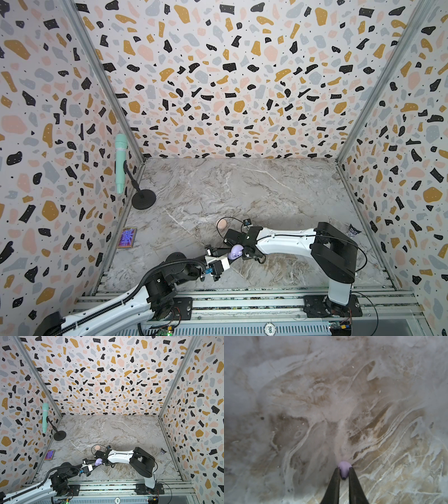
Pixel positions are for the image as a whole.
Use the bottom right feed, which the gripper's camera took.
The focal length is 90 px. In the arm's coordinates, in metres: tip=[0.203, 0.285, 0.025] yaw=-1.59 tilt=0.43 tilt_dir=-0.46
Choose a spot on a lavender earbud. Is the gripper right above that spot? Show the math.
Lavender earbud: at (344, 470)
Where the gripper would land: (341, 465)
Gap right in the picture: about 0.003 m
Gap up in the picture: about -0.006 m
Picture right, in the arm's axes = (cos(yaw), sin(yaw)) = (cos(-1.59), sin(-1.59)) = (-0.019, -1.000)
Picture up, in the arm's axes = (-sin(yaw), cos(yaw)) = (1.000, -0.019)
Move = gap right * picture right + gap up * picture up = 0.003 * (-0.019, -1.000) + (-0.006) * (1.000, -0.019) = (-0.006, -0.003) m
Target = tip + move = (0.203, 0.285) + (-0.006, -0.003) = (0.197, 0.282) m
Distance to move = sqrt((-0.006)^2 + (-0.003)^2) = 0.007 m
Lined up (within 0.02 m)? 0.007 < 0.02, so yes
